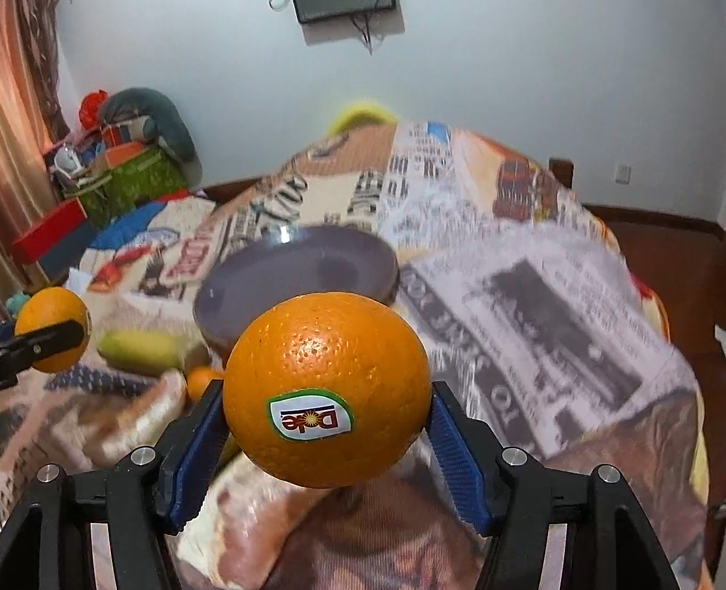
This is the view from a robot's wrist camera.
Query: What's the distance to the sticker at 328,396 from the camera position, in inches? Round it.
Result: 3 inches
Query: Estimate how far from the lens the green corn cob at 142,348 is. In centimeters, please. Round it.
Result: 24 centimeters
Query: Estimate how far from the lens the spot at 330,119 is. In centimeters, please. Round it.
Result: 140 centimeters
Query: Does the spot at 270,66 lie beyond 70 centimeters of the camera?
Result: Yes
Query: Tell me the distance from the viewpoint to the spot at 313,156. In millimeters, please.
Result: 625 millimeters
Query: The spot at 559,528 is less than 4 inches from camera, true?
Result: No
